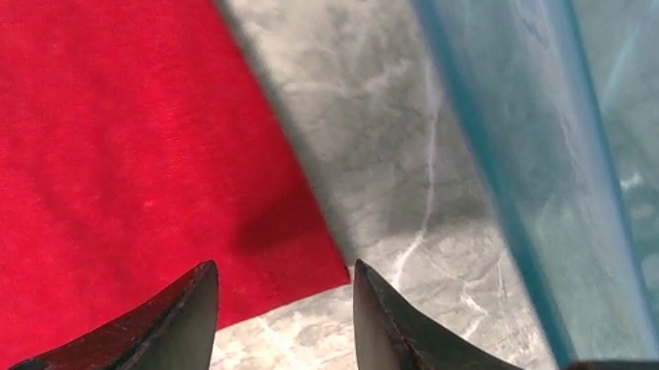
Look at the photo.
Operator: What's the straight-line gap from fingertip to the red cloth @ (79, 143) (millimetres)?
Robot: I'd put it at 72mm.
